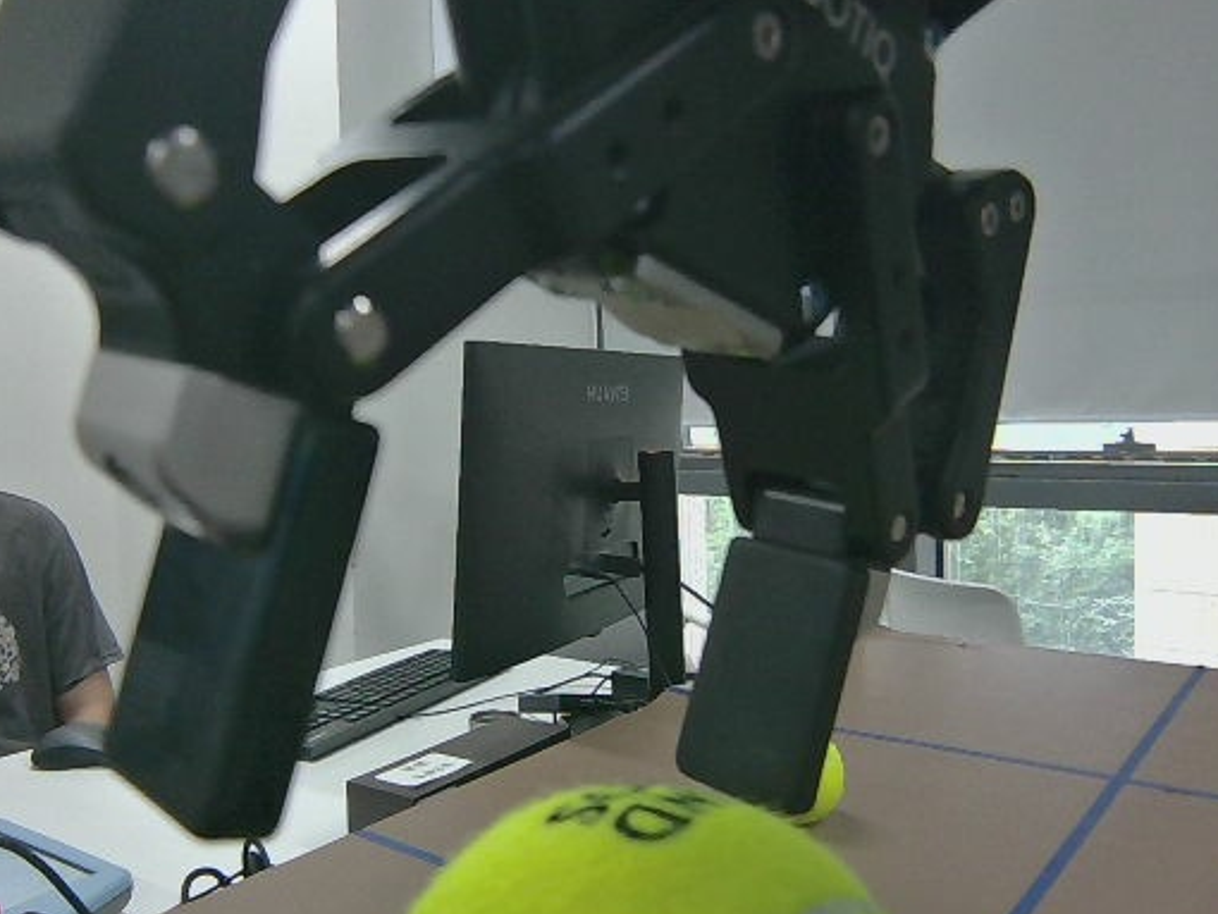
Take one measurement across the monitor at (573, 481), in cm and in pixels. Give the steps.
Physical size ≈ 31.4 cm
Endpoints: (567, 641), (579, 348)
Size in the image = √((579 - 567)² + (641 - 348)²) = 293 px
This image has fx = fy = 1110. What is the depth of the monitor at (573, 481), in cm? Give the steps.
Depth = focal length · physical size / size in the image = 1110 · 31.4 / 293 = 119.0 cm
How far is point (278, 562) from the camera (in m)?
0.097
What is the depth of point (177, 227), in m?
0.082
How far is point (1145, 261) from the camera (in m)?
2.296
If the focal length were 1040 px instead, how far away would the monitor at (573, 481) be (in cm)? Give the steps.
Depth = focal length · physical size / size in the image = 1040 · 31.4 / 293 = 111.5 cm
